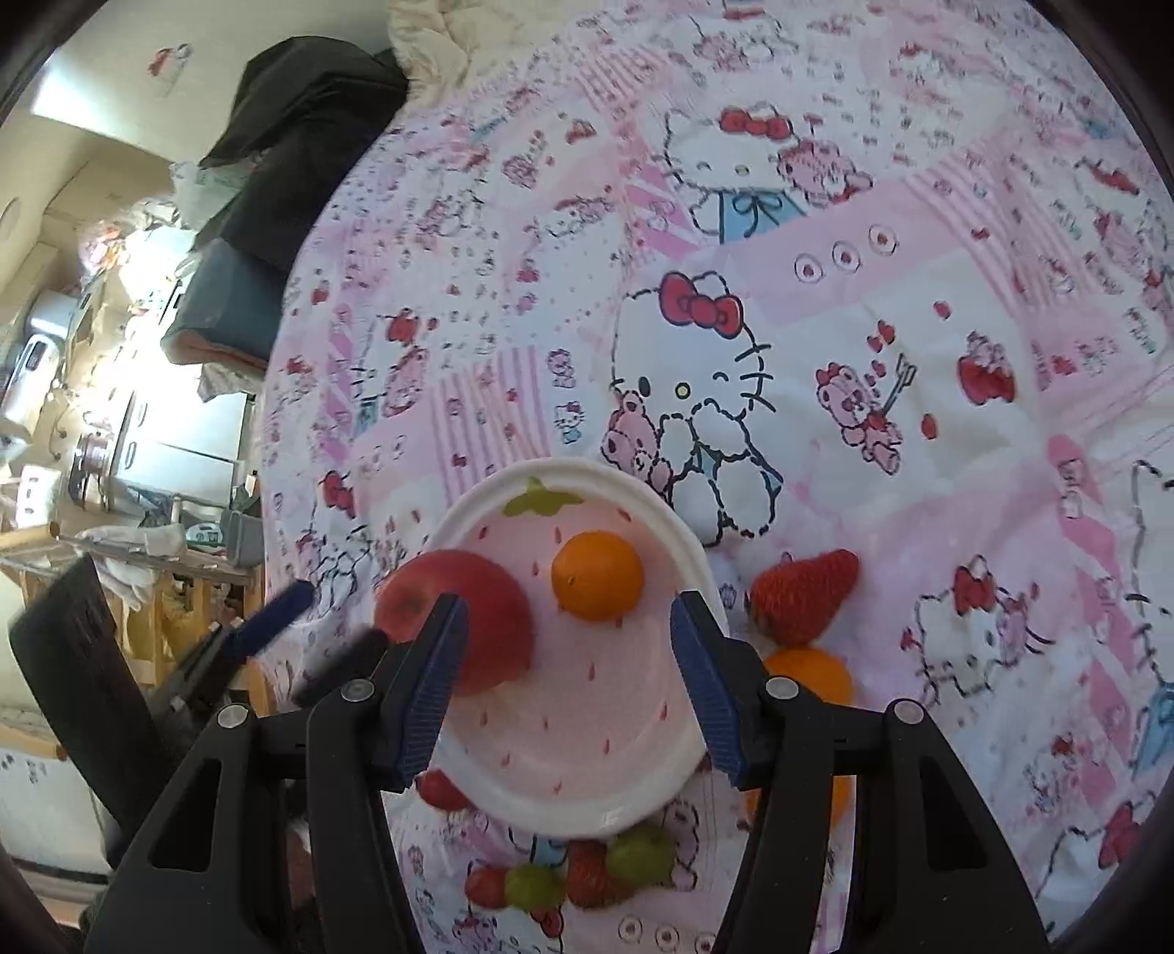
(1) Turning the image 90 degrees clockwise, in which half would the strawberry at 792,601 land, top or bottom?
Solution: bottom
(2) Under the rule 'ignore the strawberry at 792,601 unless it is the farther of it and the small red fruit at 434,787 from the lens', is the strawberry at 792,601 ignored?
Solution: yes
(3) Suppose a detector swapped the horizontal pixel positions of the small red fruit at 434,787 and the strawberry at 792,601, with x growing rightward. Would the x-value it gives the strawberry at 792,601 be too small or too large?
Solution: too small
